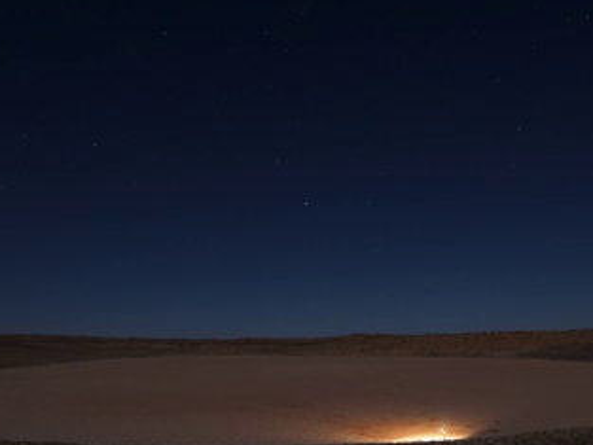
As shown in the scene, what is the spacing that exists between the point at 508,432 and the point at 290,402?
14.4 meters

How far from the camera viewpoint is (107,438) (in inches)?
1151

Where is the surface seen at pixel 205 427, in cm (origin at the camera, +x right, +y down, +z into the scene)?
(-350, 791, 3300)

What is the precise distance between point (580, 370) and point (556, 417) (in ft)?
74.3

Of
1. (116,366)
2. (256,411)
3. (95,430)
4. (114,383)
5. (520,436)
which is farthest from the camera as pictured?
(116,366)

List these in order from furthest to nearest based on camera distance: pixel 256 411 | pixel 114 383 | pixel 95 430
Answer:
pixel 114 383, pixel 256 411, pixel 95 430

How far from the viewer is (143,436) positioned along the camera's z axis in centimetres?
2990

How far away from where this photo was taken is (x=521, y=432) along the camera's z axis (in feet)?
95.6

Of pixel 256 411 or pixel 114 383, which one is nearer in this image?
pixel 256 411

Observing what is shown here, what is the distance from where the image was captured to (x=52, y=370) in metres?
65.6

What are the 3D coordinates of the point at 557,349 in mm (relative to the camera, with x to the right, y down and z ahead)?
(22966, 11177, 74921)

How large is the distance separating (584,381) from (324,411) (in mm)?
17106

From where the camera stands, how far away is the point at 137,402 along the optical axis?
42.7m

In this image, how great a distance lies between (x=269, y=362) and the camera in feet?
240

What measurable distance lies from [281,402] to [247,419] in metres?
6.77

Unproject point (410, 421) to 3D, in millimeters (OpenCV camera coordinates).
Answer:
(4679, 8197, 35117)

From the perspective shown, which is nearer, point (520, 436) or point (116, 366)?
point (520, 436)

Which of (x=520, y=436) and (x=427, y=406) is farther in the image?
(x=427, y=406)

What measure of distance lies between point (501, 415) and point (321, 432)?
8.74m

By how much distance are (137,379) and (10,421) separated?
2275cm

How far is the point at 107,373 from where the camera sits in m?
61.3

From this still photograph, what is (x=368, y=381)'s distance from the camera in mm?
52825

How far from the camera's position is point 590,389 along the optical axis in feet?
141
